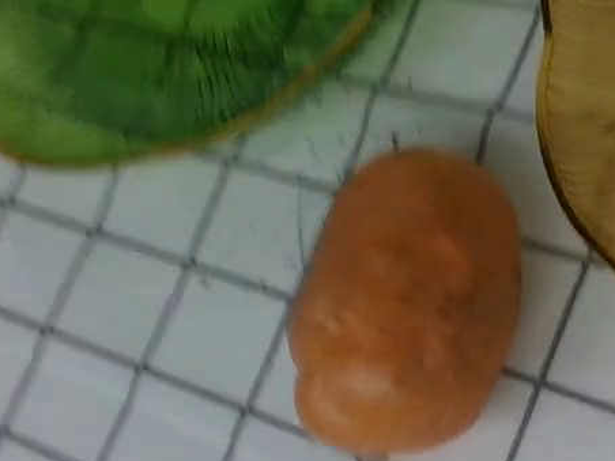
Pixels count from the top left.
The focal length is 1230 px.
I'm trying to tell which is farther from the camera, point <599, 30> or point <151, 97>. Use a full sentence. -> Comparing point <151, 97> and point <599, 30>, the more distant object is point <151, 97>.
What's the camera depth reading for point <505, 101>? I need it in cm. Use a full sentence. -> The distance from the camera to point <505, 101> comes out to 40.3 centimetres.
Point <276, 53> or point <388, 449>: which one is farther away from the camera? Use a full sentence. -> Of point <276, 53> and point <388, 449>, the more remote from the camera is point <276, 53>.
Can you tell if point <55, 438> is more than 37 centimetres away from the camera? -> yep
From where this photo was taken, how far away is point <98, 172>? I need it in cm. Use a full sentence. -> The depth of point <98, 172> is 49.9 centimetres.
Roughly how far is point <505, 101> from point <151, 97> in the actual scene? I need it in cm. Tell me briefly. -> Straight-line distance, point <505, 101> to point <151, 97>: 15.2 centimetres.
